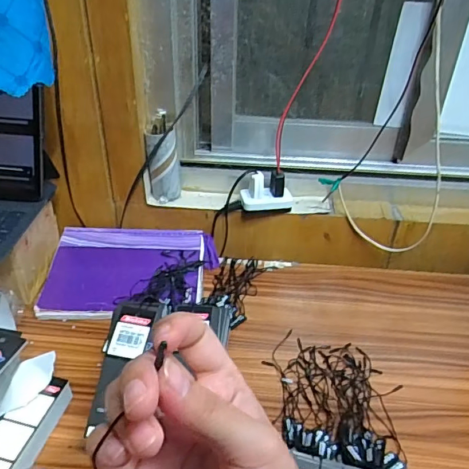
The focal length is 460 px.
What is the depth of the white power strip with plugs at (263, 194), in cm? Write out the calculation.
Opposite edges: (239, 198), (293, 198)
Physical span: about 7.5 cm
Apparent span = 293 - 239 = 54 px
Depth = focal length * physical span / apparent span = 460 * 7.5 / 54 = 63.9 cm
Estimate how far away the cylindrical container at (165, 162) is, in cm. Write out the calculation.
Opposite edges: (158, 134), (168, 202)
Physical span: about 9.6 cm
Apparent span = sqrt((168 - 158)^2 + (202 - 134)^2) = 69 px
Depth = focal length * physical span / apparent span = 460 * 9.6 / 69 = 64.0 cm
